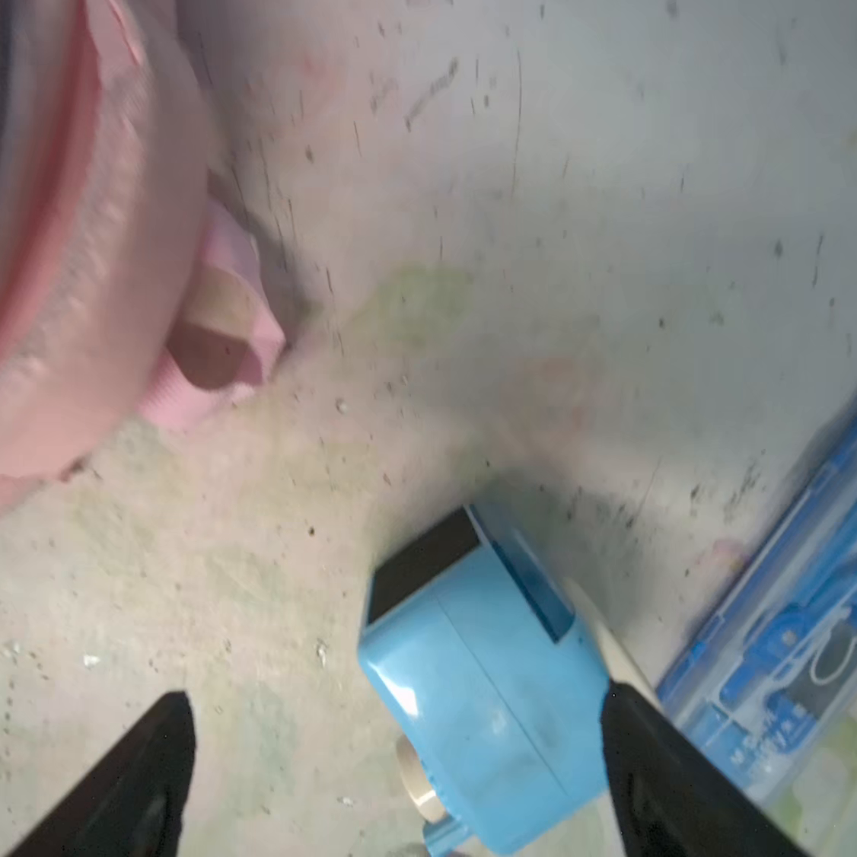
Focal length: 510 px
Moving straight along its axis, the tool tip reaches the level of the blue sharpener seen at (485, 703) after 2.6 centimetres.
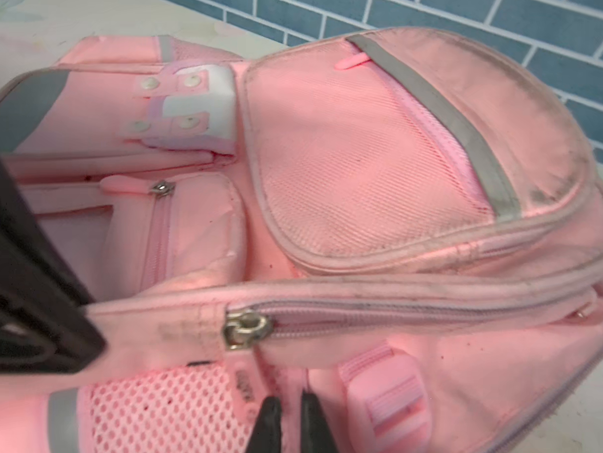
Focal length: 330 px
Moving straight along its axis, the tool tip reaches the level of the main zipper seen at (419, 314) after 2.1 centimetres.
